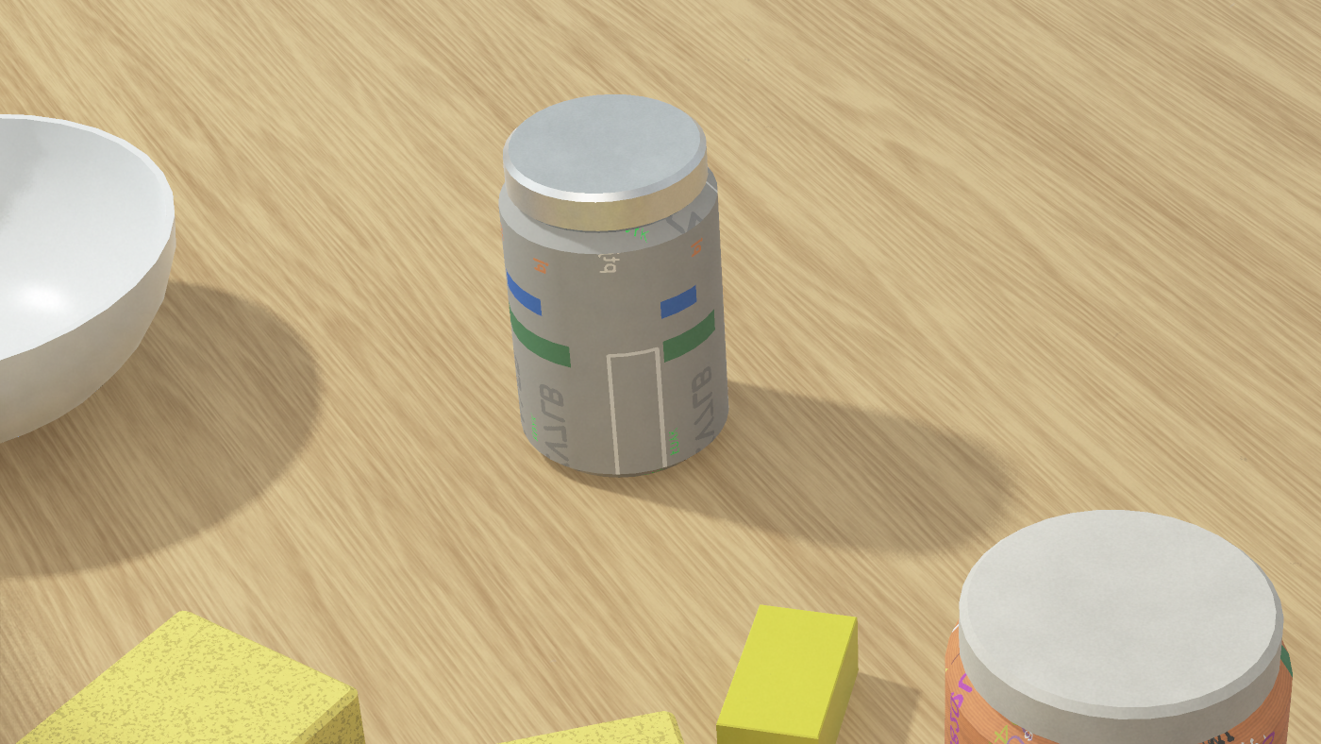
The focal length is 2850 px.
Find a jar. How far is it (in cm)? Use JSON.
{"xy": [614, 284], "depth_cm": 93.2}
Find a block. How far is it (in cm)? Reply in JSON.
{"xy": [792, 679], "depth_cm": 86.1}
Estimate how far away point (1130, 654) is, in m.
0.69
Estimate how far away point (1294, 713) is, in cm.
87.0
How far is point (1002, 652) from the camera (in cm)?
69.2
